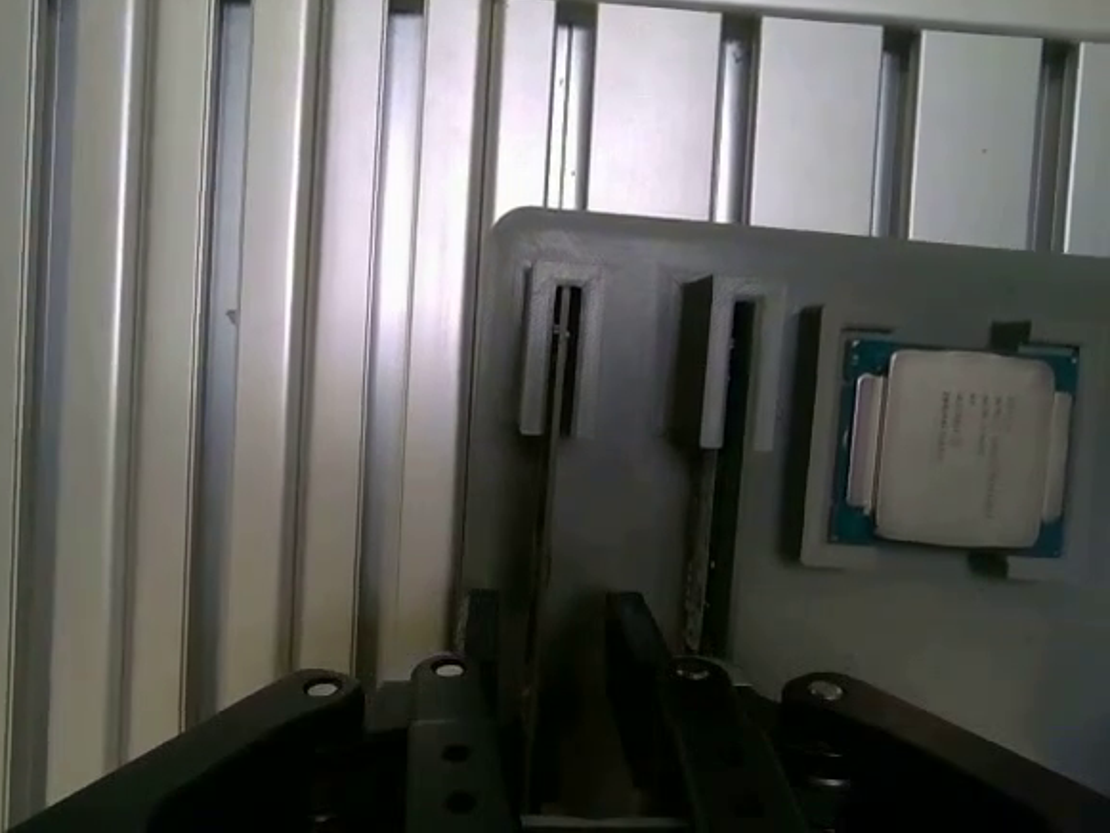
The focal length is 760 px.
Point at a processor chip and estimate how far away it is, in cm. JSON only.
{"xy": [960, 449], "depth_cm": 16.1}
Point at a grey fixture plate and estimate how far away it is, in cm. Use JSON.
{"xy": [650, 545], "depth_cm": 17.3}
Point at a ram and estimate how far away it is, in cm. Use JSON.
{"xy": [543, 488], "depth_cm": 16.8}
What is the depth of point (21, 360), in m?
0.175
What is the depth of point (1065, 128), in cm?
18.5
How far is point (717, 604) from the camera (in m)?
0.157
